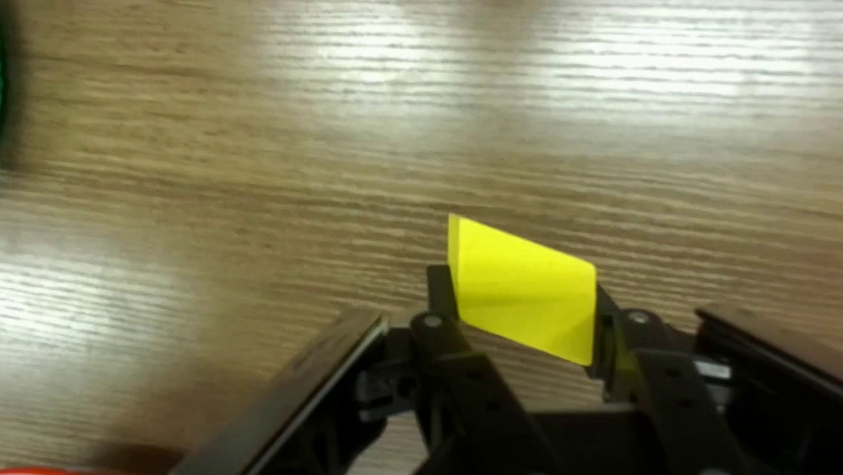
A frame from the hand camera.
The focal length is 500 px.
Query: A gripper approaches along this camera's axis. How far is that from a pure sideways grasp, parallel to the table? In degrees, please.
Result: 81°
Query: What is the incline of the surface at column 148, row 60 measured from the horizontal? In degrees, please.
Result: 0°
